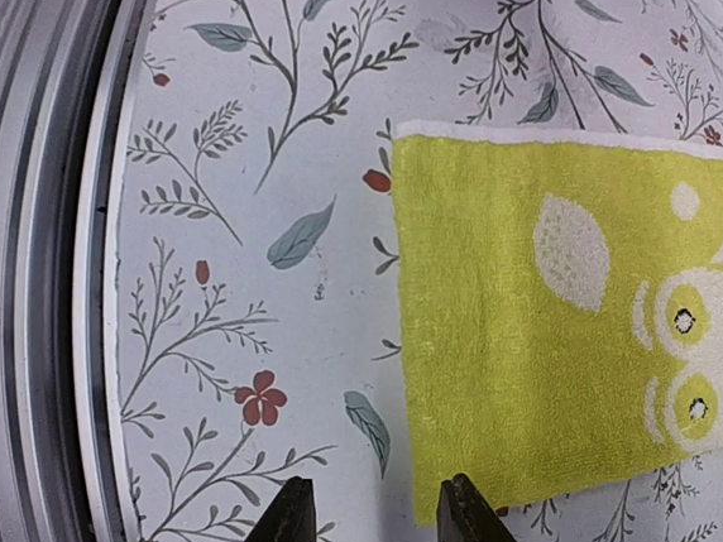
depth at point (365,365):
142 mm
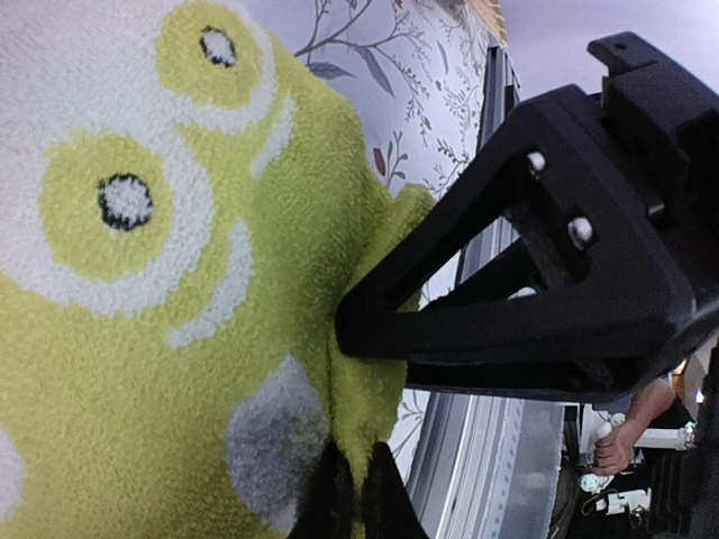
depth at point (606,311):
57 mm
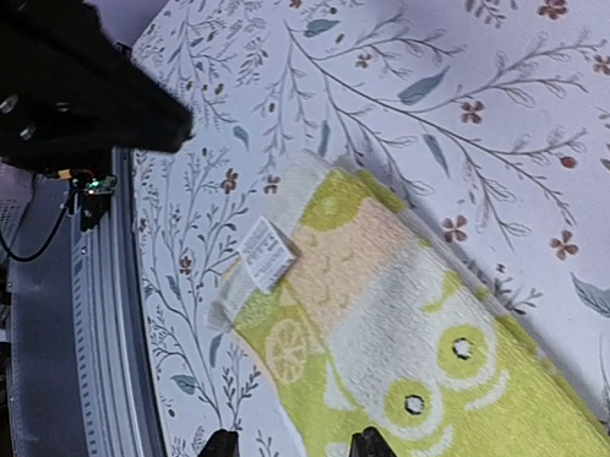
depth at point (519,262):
171 mm
